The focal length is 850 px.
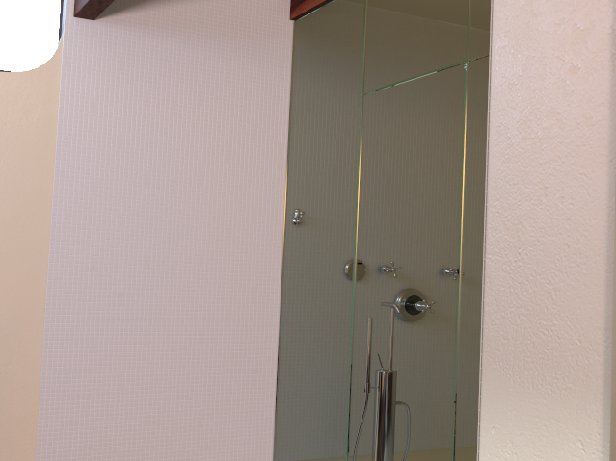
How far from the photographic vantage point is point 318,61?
3.86 metres

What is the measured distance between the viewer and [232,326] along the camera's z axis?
392 cm

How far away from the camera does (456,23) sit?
2.96 metres

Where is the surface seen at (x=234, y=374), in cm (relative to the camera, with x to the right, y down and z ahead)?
(-34, 66, 392)

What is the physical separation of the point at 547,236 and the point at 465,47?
2.01 m

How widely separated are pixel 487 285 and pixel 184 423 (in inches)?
115

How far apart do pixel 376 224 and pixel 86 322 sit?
130cm

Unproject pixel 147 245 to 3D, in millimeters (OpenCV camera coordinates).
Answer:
(-698, 67, 3742)

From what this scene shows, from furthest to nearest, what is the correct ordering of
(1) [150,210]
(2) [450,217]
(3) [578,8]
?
(1) [150,210]
(2) [450,217]
(3) [578,8]

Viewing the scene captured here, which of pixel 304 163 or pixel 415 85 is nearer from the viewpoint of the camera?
pixel 415 85

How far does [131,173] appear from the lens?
12.2 ft

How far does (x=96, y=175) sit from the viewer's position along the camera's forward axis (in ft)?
12.0

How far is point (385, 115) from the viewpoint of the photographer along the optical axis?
332 centimetres

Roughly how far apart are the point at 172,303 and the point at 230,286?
287mm

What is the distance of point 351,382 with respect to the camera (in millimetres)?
3415

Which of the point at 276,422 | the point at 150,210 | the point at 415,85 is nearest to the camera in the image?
the point at 415,85

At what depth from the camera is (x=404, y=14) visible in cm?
326

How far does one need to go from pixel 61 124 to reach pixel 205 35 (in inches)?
31.2

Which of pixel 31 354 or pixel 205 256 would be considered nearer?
pixel 31 354

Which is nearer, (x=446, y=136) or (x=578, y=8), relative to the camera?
(x=578, y=8)

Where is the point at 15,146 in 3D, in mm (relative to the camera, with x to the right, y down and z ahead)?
(-1190, -342, 3507)

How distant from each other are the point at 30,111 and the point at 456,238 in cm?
185

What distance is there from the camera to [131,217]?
12.2ft
